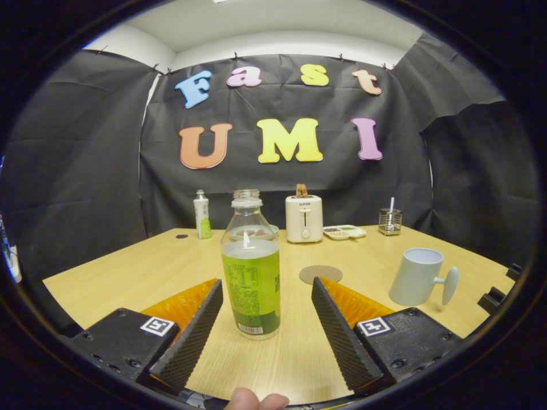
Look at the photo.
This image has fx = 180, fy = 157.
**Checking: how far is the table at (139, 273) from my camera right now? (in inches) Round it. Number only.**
12

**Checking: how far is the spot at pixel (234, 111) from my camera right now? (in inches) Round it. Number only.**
35

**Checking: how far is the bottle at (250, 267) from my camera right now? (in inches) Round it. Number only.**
6

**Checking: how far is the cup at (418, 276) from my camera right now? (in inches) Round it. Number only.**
7

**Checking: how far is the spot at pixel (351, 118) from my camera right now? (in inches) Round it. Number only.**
35

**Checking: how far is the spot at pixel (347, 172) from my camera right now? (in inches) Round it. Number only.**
35

